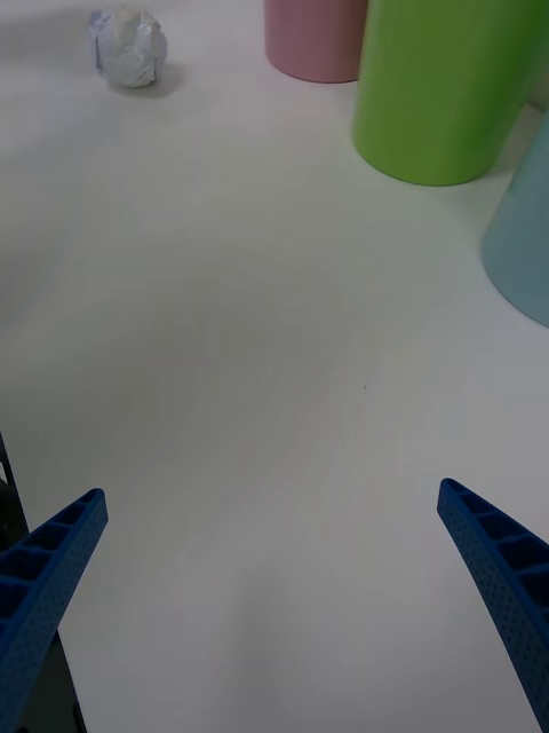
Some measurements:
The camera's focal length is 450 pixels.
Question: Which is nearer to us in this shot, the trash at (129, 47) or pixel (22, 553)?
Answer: In this photo, of the trash at (129, 47) and pixel (22, 553), the one closer to the camera is pixel (22, 553).

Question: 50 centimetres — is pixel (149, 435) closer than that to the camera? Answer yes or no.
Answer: Yes.

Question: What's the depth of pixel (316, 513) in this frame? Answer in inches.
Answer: Relative to the camera, pixel (316, 513) sits at a depth of 10.9 inches.

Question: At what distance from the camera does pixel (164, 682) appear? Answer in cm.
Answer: Relative to the camera, pixel (164, 682) sits at a depth of 23.1 centimetres.

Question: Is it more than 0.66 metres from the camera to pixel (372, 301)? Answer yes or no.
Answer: No.

